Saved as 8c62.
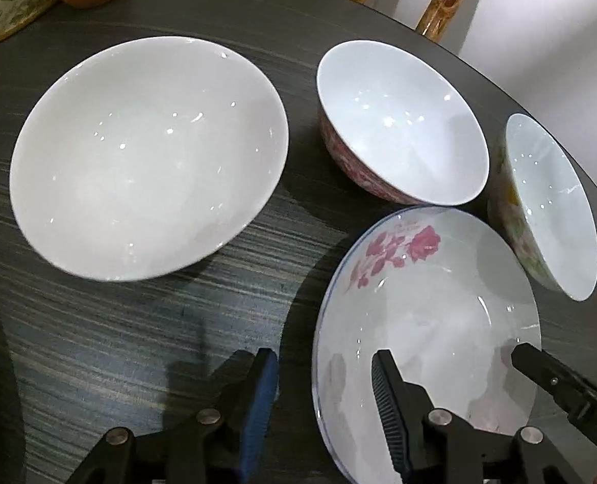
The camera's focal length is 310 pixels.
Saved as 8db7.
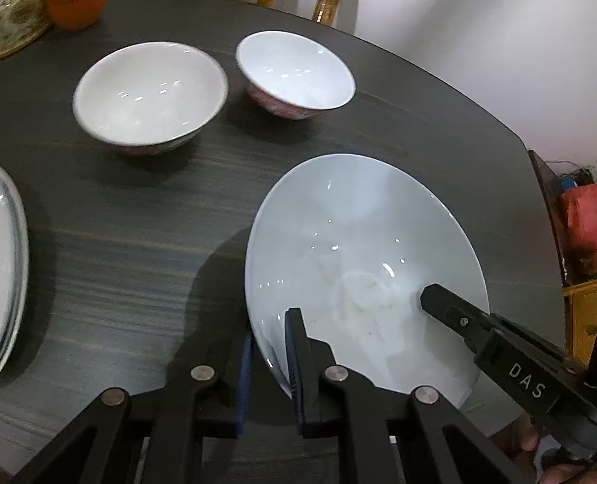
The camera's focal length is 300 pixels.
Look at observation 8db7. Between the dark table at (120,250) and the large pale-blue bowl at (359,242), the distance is 6 inches.
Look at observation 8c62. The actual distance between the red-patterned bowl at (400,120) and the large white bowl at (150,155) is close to 6 inches.
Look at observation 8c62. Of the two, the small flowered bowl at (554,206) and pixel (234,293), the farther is the small flowered bowl at (554,206).
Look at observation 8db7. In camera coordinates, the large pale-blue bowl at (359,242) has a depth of 7 inches.
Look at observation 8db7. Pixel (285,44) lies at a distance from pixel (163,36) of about 6 inches.
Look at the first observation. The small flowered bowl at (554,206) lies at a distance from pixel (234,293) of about 11 inches.
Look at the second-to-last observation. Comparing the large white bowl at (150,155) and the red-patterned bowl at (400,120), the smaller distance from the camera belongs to the large white bowl.
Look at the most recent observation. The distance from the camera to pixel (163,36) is 10 inches.
